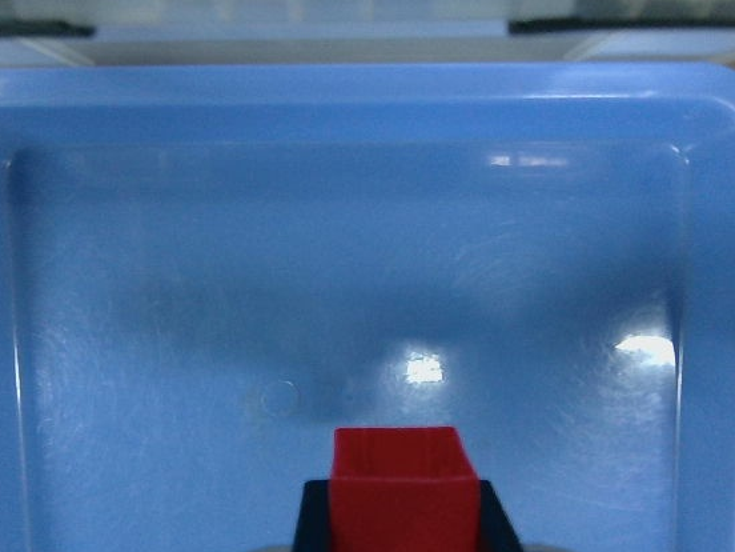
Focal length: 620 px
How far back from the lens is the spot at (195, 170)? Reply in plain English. The distance between the lens and the spot at (195, 170) is 25.5cm.
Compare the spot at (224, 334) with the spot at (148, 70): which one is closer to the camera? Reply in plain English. When the spot at (224, 334) and the spot at (148, 70) are compared by distance to the camera, the closer is the spot at (148, 70).
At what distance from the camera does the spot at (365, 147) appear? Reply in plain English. From the look of it, the spot at (365, 147) is 25.7cm from the camera.
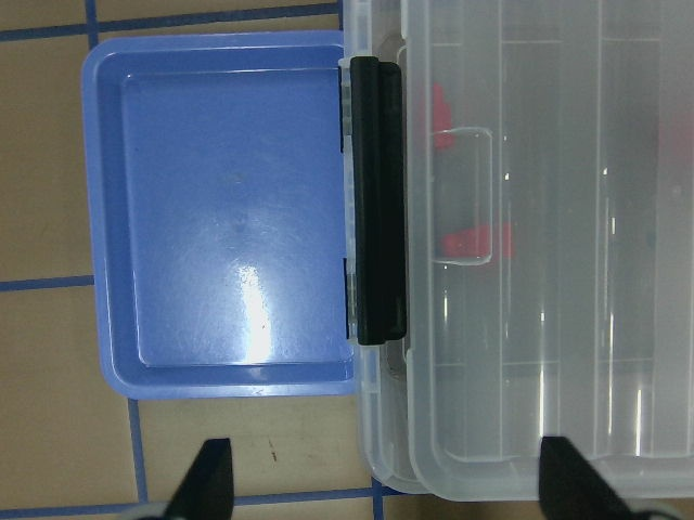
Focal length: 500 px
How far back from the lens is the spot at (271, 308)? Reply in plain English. The distance between the lens and the spot at (271, 308) is 49.1cm.
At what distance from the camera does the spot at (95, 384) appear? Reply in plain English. From the look of it, the spot at (95, 384) is 49.9cm from the camera.
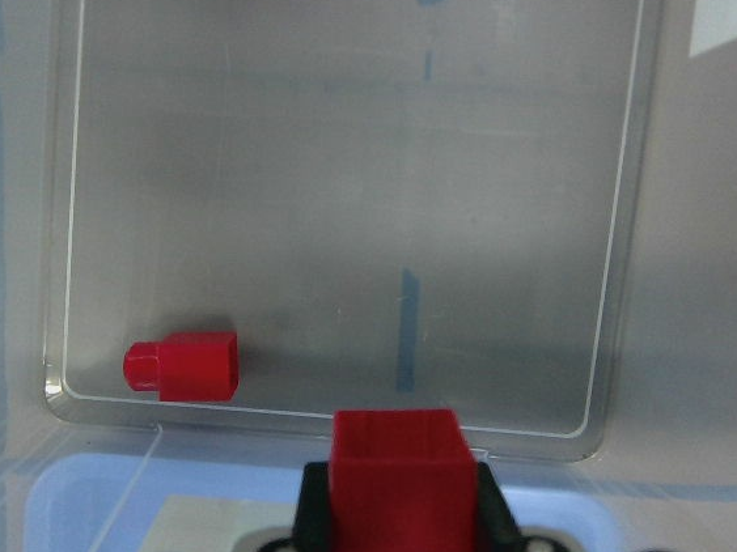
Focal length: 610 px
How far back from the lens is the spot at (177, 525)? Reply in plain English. The distance between the lens and the spot at (177, 525) is 34.7cm.
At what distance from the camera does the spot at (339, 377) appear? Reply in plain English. From the look of it, the spot at (339, 377) is 34.5cm from the camera.
